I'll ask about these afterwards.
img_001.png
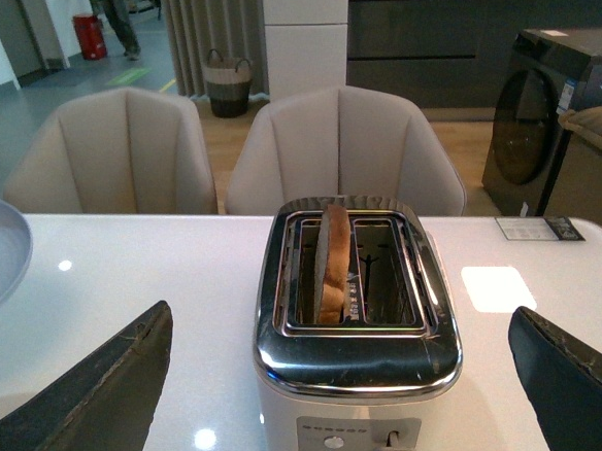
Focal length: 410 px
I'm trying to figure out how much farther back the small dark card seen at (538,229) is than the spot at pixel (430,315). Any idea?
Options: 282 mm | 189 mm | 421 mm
421 mm
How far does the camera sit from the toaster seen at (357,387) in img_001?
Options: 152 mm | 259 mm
259 mm
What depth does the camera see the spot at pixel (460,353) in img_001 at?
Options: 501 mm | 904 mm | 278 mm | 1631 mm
278 mm
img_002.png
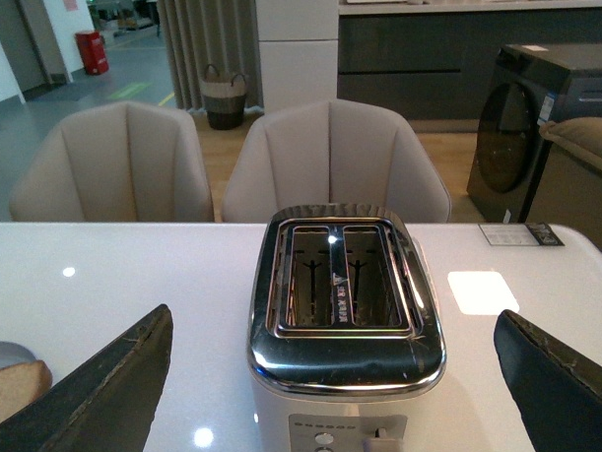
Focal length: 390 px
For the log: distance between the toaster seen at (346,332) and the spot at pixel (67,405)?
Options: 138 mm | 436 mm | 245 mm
245 mm
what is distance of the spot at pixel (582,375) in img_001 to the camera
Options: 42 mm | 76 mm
76 mm
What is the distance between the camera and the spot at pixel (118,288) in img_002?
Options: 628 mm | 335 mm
628 mm
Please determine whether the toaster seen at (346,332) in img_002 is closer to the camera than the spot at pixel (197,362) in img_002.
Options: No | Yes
Yes
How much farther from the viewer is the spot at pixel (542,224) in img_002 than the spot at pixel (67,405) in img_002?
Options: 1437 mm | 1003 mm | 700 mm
700 mm
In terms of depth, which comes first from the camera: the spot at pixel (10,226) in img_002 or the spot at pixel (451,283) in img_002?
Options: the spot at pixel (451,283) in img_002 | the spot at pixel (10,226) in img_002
the spot at pixel (451,283) in img_002
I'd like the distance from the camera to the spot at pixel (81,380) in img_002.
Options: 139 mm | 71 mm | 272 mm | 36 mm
71 mm
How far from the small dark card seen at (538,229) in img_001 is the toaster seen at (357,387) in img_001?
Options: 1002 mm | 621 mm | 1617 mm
621 mm
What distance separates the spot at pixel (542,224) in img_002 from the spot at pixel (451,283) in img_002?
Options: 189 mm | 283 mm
283 mm
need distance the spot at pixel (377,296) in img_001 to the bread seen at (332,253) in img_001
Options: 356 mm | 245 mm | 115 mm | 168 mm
168 mm
